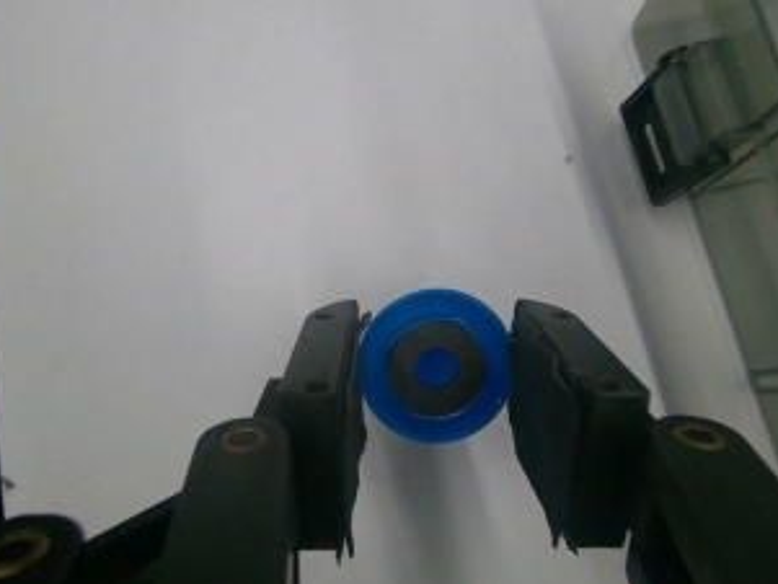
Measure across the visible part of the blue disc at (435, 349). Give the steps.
Real size ≈ 2.4 cm
Edge pixels: (435, 290), (435, 443)
Size in pixels = 443 - 290 = 153 px
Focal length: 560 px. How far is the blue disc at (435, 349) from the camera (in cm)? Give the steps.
Depth = focal length * real size / size in pixels = 560 * 2.4 / 153 = 8.8 cm
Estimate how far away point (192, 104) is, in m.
0.15
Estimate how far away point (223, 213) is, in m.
0.14
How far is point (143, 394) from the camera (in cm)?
13.4
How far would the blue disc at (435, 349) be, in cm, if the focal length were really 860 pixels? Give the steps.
Depth = focal length * real size / size in pixels = 860 * 2.4 / 153 = 13.5 cm
